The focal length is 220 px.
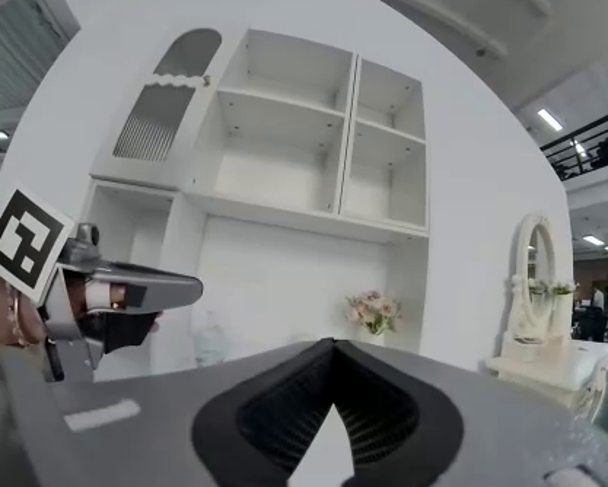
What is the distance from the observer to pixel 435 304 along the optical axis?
788 millimetres

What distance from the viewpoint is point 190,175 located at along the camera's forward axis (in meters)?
0.525

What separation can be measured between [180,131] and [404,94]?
32.17 inches

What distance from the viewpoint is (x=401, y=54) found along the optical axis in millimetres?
922

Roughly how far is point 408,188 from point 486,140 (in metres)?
0.848

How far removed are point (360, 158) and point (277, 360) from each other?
2.675 feet

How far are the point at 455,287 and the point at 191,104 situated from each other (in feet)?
3.802

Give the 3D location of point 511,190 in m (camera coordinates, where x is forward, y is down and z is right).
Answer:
(0.941, -0.309, 1.207)

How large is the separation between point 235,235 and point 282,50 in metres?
0.698

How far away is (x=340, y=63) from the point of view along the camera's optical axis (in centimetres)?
67.0

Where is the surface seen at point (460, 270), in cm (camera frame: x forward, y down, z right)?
(82.4, 12.6, 68.3)

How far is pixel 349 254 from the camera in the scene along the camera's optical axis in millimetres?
786

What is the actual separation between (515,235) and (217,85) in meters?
1.542

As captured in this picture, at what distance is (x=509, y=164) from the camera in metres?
0.966

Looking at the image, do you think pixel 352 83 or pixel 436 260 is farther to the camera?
pixel 436 260

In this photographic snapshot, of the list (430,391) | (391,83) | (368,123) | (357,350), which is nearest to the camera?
(430,391)

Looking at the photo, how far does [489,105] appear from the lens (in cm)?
100.2

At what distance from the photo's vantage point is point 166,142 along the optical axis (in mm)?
507

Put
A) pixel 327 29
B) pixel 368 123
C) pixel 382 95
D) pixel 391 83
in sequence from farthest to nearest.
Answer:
pixel 327 29 → pixel 382 95 → pixel 391 83 → pixel 368 123

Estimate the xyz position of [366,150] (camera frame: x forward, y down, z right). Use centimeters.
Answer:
(72.5, -33.3, 21.9)

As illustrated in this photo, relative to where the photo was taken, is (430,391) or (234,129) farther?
(234,129)

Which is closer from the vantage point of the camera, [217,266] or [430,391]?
[430,391]

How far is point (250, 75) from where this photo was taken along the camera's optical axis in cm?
78.7
